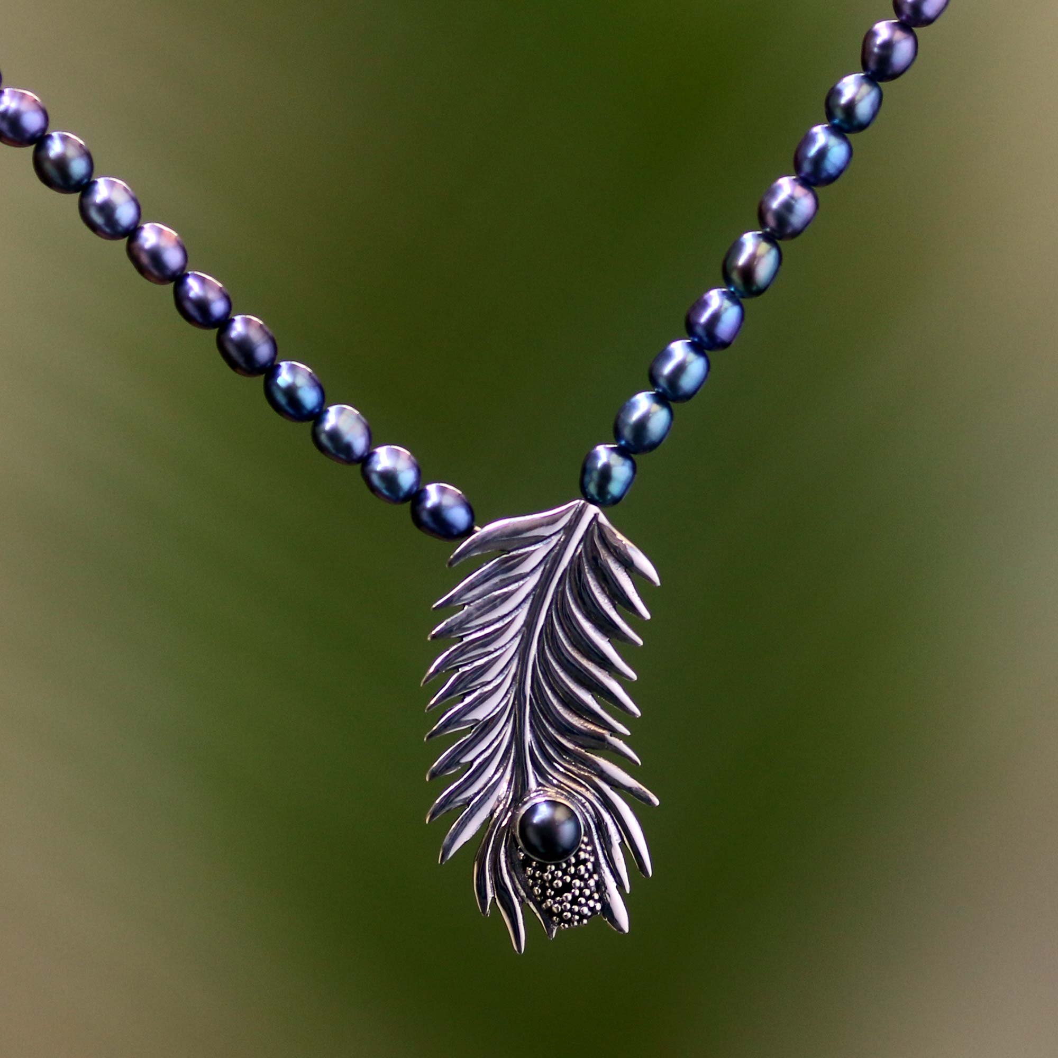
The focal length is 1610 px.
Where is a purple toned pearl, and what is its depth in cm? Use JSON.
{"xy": [442, 512], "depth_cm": 18.3}
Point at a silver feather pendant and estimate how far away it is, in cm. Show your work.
Location: (540, 716)
Endpoints: (540, 516), (550, 935)
Size in pixels = √((550 - 540)² + (935 - 516)²) = 419 px
True size ≈ 4.8 cm
Depth = focal length × true size / size in pixels = 1610 × 4.8 / 419 = 18.4 cm
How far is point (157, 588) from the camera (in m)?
0.196
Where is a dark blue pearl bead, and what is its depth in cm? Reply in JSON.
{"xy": [549, 830], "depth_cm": 18.1}
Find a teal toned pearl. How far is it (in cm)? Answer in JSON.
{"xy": [752, 263], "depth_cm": 18.5}
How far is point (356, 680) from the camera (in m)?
0.198
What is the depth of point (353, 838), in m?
0.197
